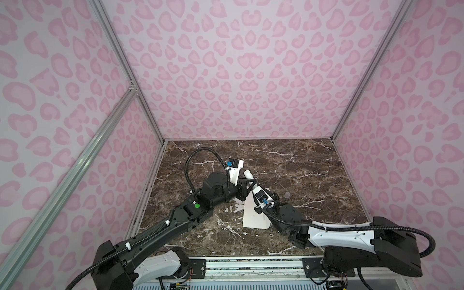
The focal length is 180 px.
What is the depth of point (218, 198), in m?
0.587
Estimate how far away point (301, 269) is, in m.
0.753
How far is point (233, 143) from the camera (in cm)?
121.5
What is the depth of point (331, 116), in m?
1.138
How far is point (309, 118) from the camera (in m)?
1.154
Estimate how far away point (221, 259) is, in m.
0.781
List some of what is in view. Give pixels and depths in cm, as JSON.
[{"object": "metal base rail", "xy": [286, 268], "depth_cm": 75.8}]
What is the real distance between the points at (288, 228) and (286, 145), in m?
0.693
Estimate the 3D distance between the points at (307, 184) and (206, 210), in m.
0.668
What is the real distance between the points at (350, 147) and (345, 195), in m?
0.328
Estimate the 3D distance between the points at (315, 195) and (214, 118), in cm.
74.3
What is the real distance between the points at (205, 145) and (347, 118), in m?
0.908
